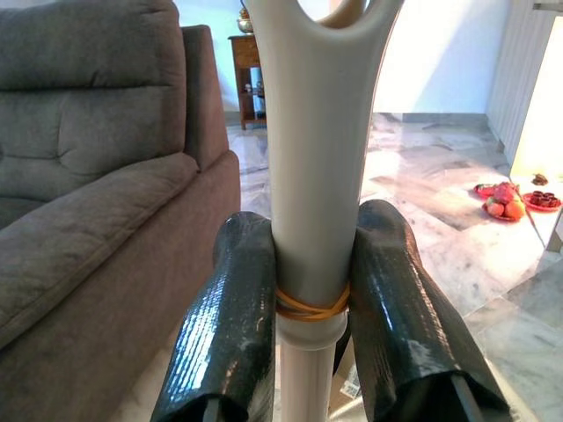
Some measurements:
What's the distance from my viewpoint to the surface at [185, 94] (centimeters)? 95.6 cm
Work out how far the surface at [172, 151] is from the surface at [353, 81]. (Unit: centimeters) 94.5 cm
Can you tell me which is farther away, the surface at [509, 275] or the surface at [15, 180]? The surface at [509, 275]
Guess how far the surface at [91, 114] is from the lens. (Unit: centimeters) 91.7 cm
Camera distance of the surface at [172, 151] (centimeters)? 94.9 cm
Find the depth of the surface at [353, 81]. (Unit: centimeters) 6.2 cm
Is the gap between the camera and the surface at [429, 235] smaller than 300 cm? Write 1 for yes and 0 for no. 1
